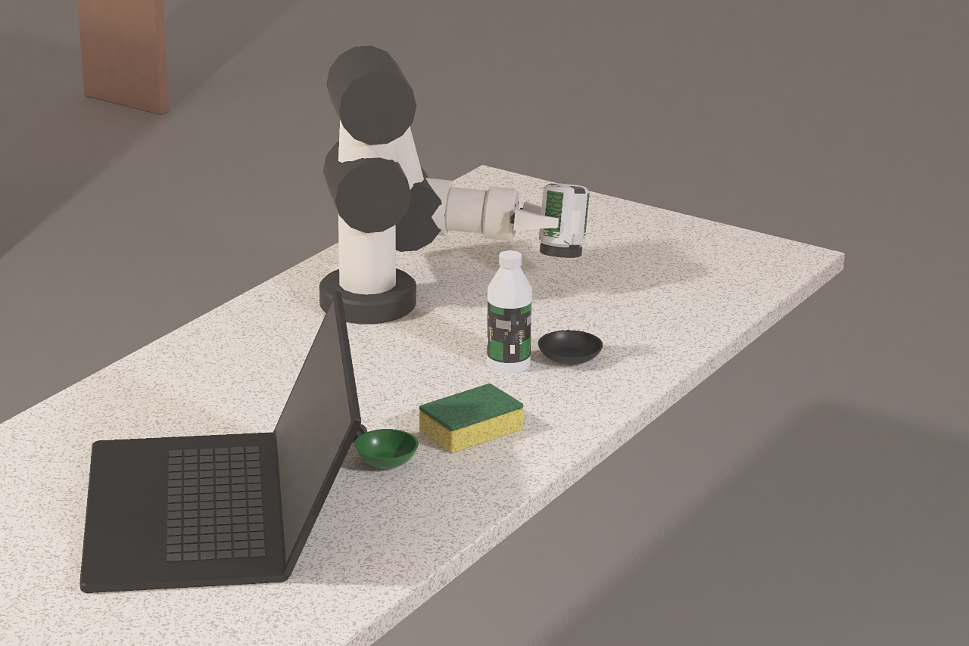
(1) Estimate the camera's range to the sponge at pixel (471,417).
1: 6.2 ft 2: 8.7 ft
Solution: 2: 8.7 ft
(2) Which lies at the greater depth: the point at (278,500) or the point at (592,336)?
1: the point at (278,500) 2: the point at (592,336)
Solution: 2: the point at (592,336)
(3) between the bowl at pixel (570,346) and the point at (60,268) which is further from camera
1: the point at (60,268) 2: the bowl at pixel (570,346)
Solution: 1: the point at (60,268)
